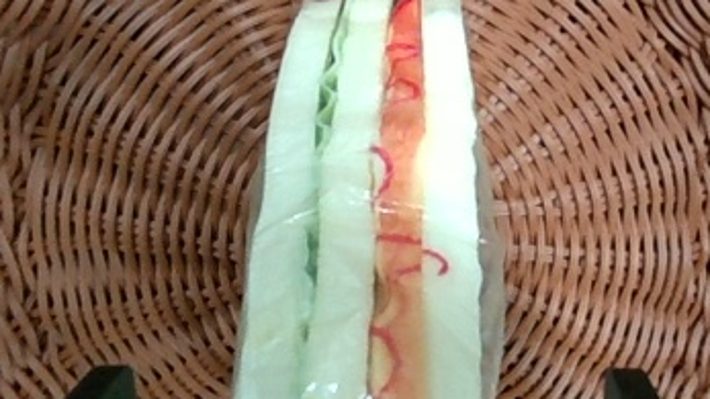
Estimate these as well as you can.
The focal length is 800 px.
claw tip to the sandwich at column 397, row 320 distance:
1.5 centimeters.
